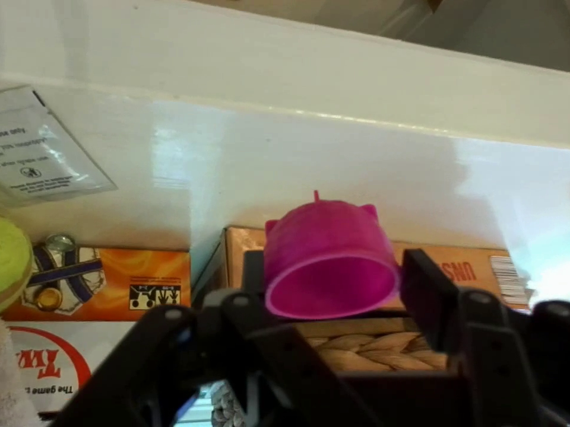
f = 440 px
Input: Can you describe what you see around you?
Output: A pink, hollow, cup-like object with small pointed bumps sits between your black gripper fingers. Behind it is a glossy white surface, with orange boxes and a woven, basket-like texture below. On the left are a white sachet, a yellow-green rounded object and a white box with red lettering.
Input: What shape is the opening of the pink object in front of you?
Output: Round, seen as an oval
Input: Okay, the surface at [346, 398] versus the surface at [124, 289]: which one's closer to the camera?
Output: surface at [346, 398]
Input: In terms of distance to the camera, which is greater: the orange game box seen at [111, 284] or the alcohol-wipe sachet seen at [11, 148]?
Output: orange game box
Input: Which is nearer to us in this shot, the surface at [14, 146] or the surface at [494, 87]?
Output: surface at [14, 146]
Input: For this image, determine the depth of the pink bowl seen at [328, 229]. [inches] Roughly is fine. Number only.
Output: 6
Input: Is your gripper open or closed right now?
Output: Your gripper is partly open, with its black fingers on either side of a pink object.
